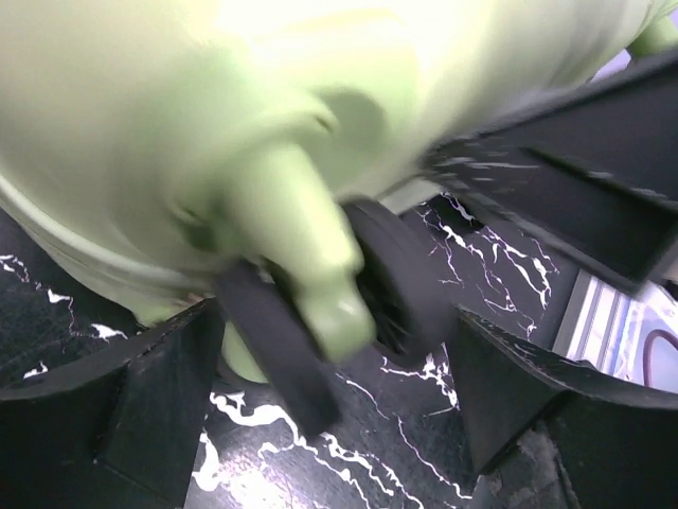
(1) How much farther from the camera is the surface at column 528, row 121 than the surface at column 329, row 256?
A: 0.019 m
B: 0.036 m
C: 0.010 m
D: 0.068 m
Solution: B
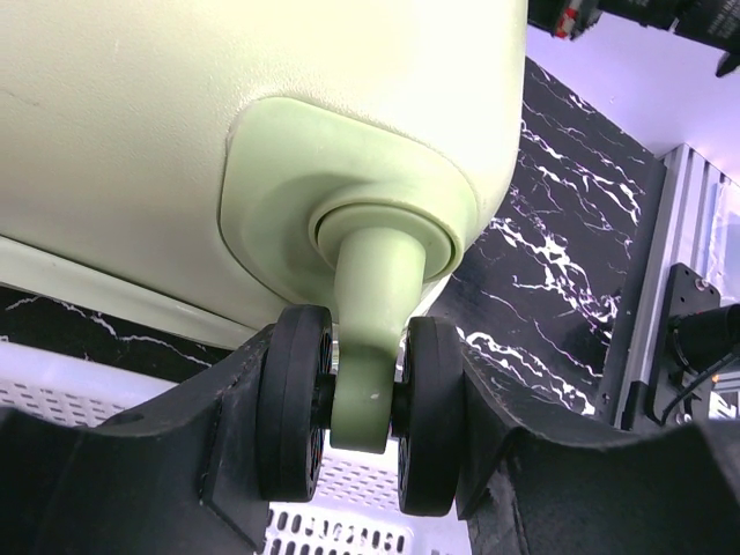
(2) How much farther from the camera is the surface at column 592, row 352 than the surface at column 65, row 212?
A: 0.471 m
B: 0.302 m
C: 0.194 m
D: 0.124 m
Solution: B
